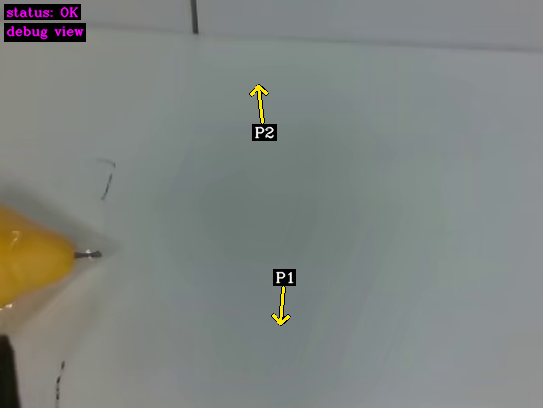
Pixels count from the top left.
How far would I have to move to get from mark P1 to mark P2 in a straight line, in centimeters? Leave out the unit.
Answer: 22.8
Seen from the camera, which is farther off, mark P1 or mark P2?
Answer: mark P2
